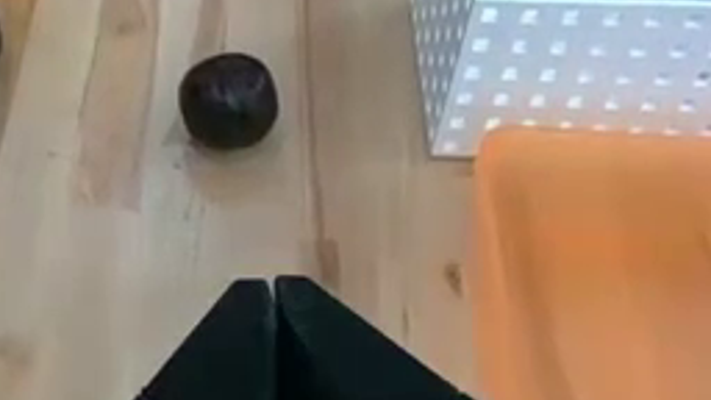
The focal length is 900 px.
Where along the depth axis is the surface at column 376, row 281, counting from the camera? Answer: 49.2 cm or so.
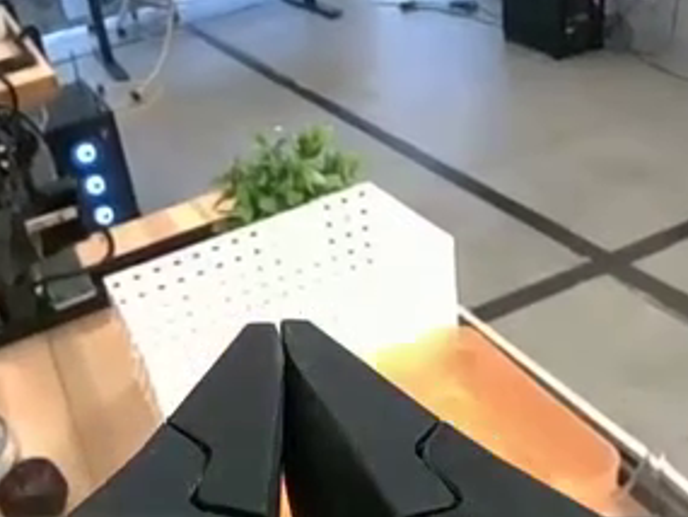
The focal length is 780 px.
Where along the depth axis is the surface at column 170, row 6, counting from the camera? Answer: 456.1 cm or so.
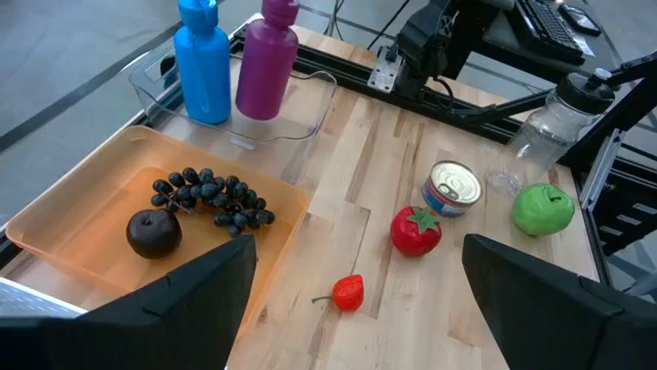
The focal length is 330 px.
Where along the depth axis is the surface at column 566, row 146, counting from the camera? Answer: 49.2 cm or so.
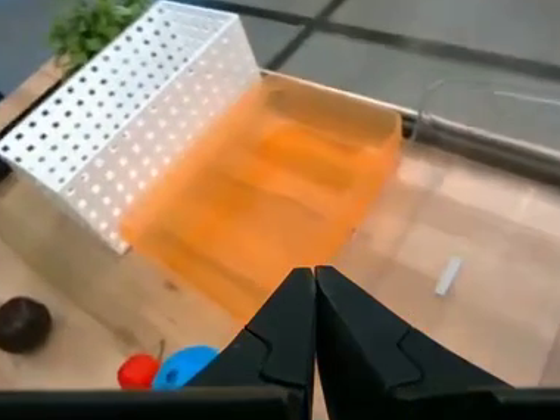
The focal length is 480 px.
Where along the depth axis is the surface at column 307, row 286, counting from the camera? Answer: 9.3 cm or so.
